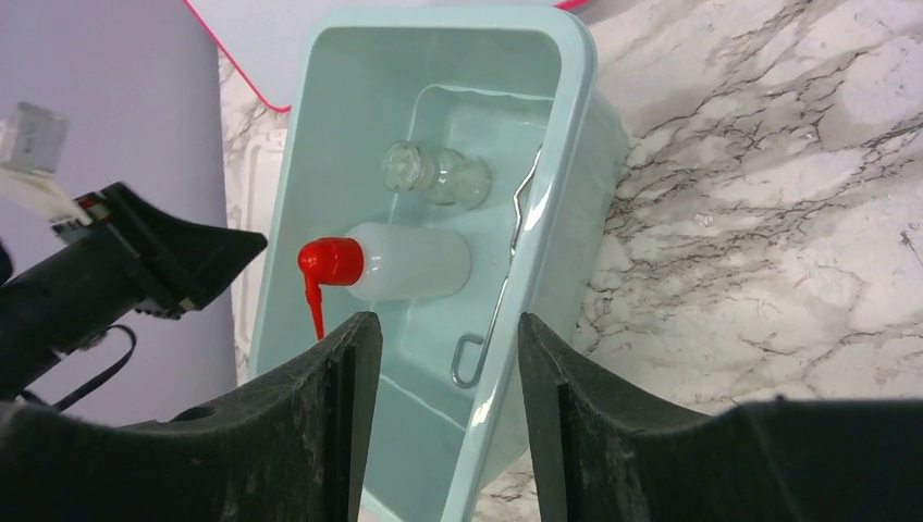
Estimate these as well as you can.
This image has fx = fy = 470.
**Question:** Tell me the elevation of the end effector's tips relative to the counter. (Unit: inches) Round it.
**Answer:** 9

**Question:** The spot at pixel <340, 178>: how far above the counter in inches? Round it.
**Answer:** 4

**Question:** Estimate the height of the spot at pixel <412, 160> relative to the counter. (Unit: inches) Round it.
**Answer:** 3

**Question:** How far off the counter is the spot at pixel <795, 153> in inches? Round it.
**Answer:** 0

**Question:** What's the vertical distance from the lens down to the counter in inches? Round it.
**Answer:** 13

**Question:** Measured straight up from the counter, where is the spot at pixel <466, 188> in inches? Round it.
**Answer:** 1

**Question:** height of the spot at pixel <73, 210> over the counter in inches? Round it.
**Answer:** 10

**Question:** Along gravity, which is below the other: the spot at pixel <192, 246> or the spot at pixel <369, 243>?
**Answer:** spot at pixel <369, 243>

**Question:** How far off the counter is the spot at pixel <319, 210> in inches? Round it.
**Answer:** 5

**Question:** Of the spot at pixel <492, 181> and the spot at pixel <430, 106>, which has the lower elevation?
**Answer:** spot at pixel <492, 181>

